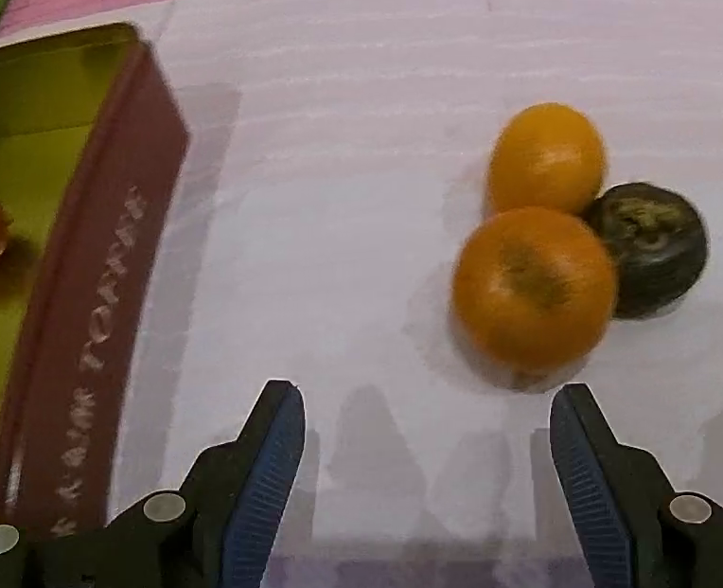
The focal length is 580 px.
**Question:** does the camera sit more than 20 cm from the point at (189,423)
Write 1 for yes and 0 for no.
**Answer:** 0

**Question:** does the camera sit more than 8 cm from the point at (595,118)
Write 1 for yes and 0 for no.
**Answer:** 1

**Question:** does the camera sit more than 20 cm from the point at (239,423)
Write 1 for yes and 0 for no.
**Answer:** 0

